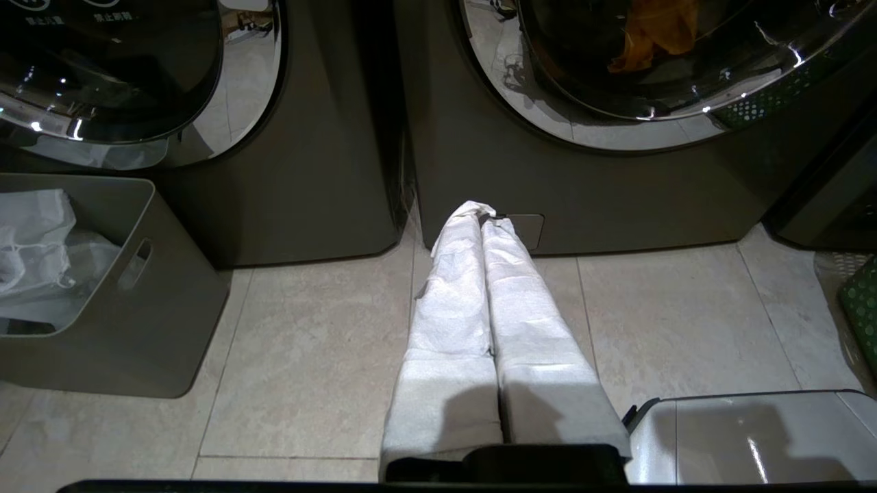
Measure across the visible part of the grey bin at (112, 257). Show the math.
Real size ≈ 36.7 cm
Opposite edges: (109, 393), (115, 177)
Apparent size = sqrt((115 - 109)^2 + (393 - 177)^2) = 216 px
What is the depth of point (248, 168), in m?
0.72
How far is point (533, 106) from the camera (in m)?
0.61
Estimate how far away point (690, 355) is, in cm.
79.7
